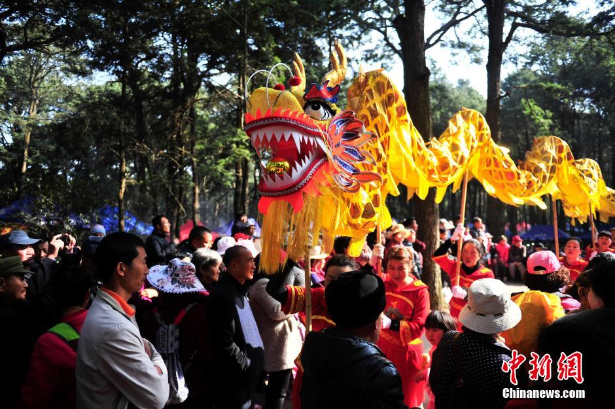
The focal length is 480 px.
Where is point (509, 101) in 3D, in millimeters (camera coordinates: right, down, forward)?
(13605, -6902, 32219)

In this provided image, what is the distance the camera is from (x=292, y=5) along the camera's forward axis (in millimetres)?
14008

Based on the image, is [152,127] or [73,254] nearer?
[73,254]

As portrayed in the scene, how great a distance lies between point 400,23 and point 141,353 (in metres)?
7.34

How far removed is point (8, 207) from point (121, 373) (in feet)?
39.6

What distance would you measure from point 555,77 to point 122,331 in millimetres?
27099

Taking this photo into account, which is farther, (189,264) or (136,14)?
(136,14)

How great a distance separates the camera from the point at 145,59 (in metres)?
14.4

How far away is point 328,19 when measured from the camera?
1454 centimetres

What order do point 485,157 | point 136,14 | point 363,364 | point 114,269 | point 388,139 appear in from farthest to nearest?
point 136,14 > point 485,157 > point 388,139 > point 114,269 > point 363,364

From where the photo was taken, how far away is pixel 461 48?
59.2 ft

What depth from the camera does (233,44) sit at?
1365 cm

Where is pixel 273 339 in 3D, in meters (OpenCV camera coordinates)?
(-0.29, 1.17, 4.14)

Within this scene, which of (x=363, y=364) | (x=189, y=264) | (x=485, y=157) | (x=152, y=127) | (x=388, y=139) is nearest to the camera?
(x=363, y=364)

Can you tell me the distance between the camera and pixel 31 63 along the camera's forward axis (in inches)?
683

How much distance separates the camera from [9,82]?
41.5ft

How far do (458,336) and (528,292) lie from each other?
0.65 metres

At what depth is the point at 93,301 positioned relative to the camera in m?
2.11

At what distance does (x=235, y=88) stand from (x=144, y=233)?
220 inches

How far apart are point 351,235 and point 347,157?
0.64 metres

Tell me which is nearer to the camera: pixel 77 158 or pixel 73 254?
pixel 73 254

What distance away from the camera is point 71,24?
32.9 ft

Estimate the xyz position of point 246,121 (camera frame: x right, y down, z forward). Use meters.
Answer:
(-0.39, -0.53, 3.05)
